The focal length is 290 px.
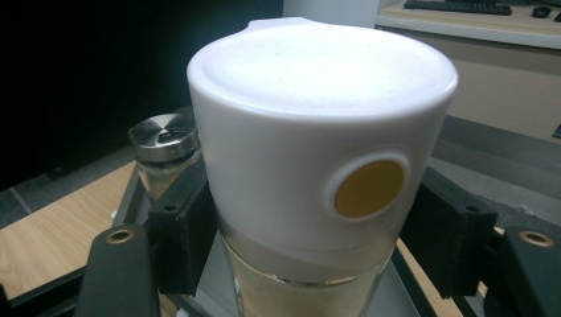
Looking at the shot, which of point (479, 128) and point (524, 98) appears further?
point (479, 128)

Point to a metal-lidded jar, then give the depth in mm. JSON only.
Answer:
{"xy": [163, 141], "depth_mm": 208}

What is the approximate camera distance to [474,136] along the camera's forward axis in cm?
172.0

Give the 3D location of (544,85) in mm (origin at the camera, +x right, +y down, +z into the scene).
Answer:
(980, -271, 1059)

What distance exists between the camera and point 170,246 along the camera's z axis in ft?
0.221

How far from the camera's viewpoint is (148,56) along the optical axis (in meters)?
0.712

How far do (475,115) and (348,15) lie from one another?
0.741 m

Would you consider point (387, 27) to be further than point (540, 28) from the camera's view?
Yes

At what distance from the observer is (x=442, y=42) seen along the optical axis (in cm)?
118.3

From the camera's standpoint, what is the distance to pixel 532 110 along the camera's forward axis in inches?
44.09

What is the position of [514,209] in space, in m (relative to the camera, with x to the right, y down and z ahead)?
(1.016, 0.222, 1.238)

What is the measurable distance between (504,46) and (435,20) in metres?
0.275

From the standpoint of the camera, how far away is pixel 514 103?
1.144 m

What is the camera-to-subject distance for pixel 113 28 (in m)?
0.633

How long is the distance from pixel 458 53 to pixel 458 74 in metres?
0.088

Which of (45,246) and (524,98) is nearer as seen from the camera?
(45,246)

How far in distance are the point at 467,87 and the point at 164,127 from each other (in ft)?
4.443

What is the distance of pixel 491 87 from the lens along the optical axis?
1.161 metres
